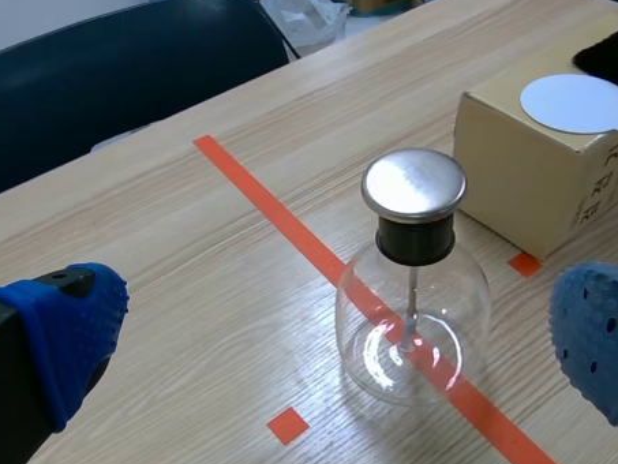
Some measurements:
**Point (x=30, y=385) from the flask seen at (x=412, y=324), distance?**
about 226 millimeters

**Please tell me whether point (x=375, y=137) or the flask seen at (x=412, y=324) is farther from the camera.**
point (x=375, y=137)

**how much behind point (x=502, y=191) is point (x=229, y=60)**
about 265 millimeters

